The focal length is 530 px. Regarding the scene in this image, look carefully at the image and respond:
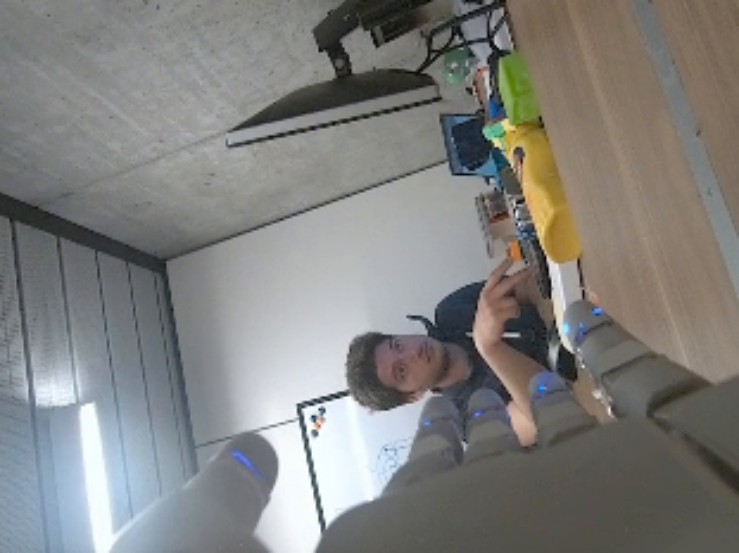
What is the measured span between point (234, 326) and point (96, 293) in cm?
61.9

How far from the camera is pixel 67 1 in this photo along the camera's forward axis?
121.8cm

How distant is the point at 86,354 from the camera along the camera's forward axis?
1.949 metres

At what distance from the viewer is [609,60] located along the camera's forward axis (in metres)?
0.330

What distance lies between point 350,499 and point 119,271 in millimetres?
1340

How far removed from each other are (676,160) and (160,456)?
2295 millimetres

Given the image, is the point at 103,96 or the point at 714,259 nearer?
the point at 714,259

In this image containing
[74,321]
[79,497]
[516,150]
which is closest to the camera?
[516,150]

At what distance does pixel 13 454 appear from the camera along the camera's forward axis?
1.540m

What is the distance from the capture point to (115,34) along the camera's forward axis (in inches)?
52.63

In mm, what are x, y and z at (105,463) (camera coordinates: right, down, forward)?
(-968, 636, 1866)

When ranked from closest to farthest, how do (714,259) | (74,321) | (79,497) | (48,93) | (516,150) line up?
(714,259)
(516,150)
(48,93)
(79,497)
(74,321)

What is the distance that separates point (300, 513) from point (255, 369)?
24.96 inches

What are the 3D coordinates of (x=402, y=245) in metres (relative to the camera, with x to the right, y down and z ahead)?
(0.146, -0.119, 2.386)

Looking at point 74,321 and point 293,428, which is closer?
point 74,321

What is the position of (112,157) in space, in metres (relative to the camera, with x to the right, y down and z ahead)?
(-0.864, -0.360, 1.792)

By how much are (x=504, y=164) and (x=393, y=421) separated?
124.2 centimetres

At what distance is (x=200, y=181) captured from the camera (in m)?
2.063

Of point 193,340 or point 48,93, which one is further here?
point 193,340

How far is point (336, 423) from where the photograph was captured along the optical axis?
78.39 inches

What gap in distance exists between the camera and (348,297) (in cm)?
239.2

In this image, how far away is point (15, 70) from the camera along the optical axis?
135.7 cm

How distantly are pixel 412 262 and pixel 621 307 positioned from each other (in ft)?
6.367
